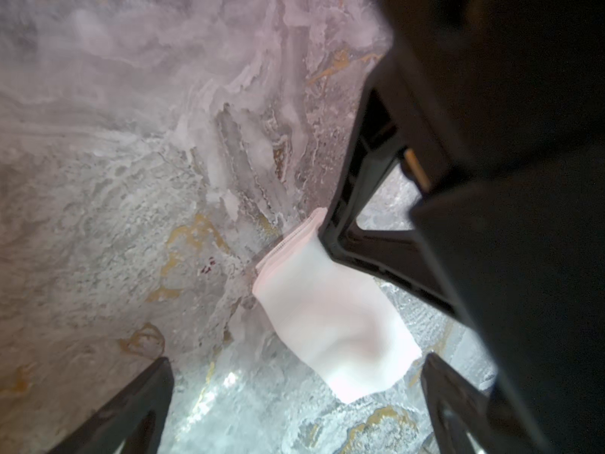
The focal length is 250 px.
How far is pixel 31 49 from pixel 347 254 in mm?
132

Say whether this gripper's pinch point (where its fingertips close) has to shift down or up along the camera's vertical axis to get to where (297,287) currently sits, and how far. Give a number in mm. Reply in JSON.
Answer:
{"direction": "up", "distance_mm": 23}

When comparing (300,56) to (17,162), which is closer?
(17,162)

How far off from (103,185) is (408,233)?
116 millimetres

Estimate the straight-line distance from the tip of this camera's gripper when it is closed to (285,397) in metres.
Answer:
0.04

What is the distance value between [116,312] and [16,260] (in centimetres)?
3.6

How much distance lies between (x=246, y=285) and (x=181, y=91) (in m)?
0.08

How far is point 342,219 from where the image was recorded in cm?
9.5

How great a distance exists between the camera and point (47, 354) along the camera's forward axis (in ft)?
0.30

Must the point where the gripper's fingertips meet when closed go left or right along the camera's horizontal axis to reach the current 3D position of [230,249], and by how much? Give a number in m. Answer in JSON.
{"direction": "left", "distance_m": 0.029}

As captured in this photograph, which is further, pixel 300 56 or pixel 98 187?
pixel 300 56

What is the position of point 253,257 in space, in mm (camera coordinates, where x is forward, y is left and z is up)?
(112, 22, -12)

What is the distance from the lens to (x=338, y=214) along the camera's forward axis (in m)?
0.10

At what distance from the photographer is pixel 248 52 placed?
0.351 feet

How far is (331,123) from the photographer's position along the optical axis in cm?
12.0

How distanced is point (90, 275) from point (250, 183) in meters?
0.07

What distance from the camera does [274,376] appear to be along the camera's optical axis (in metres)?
0.12

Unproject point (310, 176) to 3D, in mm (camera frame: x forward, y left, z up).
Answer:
(118, -3, 22)

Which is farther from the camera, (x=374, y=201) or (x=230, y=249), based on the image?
(x=374, y=201)

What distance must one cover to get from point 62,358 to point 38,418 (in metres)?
0.02

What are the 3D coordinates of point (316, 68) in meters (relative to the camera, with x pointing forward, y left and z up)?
(0.117, -0.006, 0.069)

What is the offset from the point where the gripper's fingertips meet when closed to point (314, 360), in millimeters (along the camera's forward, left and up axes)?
(27, -7, -11)

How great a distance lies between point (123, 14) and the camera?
92 mm

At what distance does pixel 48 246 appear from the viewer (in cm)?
8.9

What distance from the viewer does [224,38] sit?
0.340 feet
